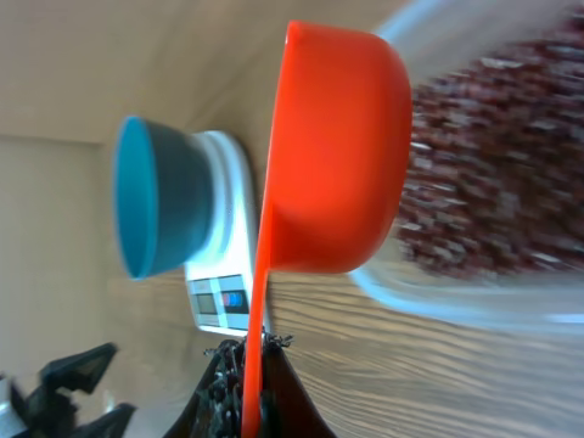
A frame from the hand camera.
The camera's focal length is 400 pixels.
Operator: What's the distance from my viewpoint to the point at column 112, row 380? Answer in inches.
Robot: 38.9 in or so.
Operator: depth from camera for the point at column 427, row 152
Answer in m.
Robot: Approximately 0.185 m.
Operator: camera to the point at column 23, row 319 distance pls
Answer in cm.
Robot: The depth is 96.4 cm.
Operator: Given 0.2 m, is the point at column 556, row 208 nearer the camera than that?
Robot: yep
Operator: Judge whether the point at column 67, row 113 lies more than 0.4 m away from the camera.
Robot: yep
